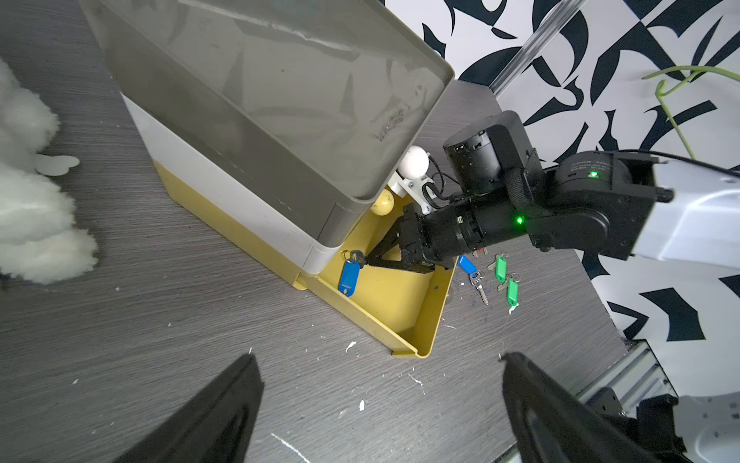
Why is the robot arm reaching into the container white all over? It isn't white all over; the gripper and the joints near it are mostly black.
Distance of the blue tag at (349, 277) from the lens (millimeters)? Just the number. 349
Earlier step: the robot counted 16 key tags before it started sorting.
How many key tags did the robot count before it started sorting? It counted 16 key tags before it started sorting.
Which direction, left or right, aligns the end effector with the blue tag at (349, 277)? left
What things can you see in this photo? I can see a robot arm, a yellow, white and grey container, key tags in two colours, a white ball, a yellow ball, something fluffy and white, and a black-and-white patterned surface.
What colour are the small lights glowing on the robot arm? Bright green
